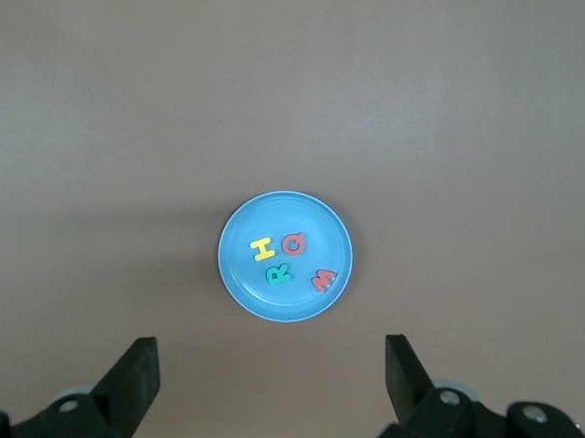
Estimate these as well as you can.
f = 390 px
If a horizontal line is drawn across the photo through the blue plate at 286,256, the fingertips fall below it.
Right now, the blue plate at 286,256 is 16.6 in from the gripper tips.
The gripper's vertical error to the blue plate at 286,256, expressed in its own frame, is 2.9 in down.
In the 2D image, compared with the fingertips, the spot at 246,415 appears lower.
